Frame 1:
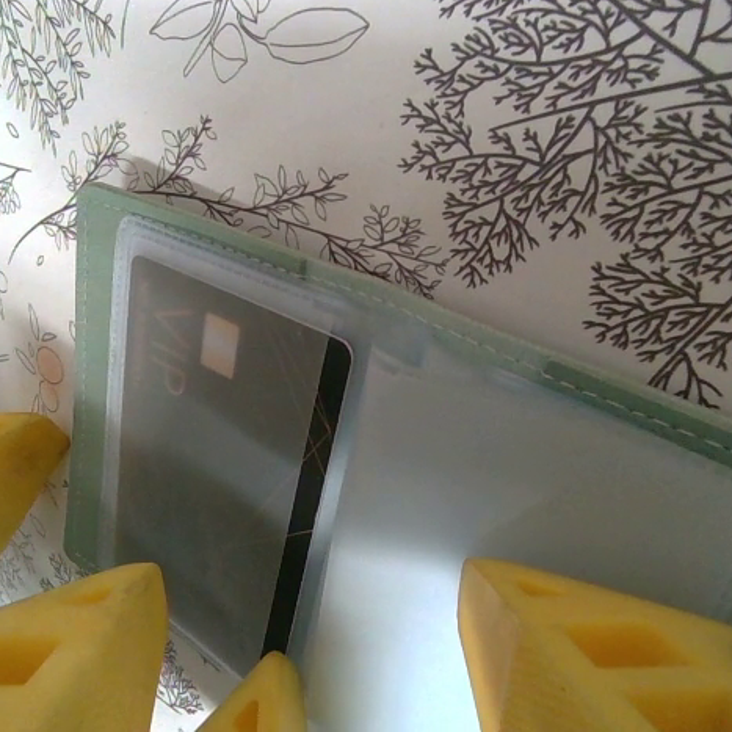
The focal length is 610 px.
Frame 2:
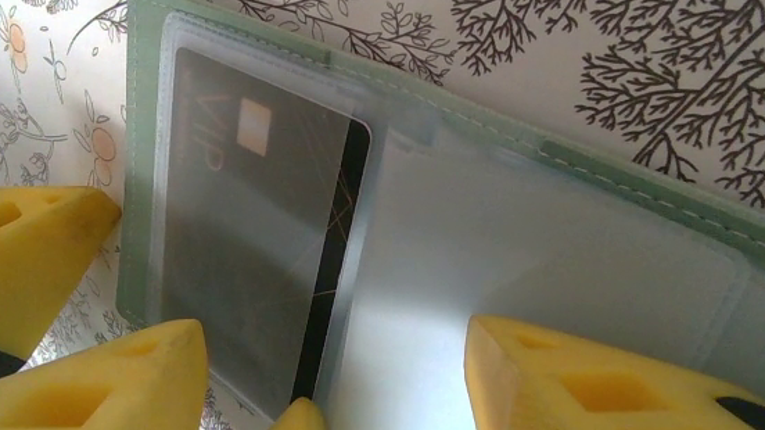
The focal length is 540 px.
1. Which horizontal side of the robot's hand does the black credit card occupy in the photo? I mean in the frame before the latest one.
left
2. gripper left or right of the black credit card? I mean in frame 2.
right
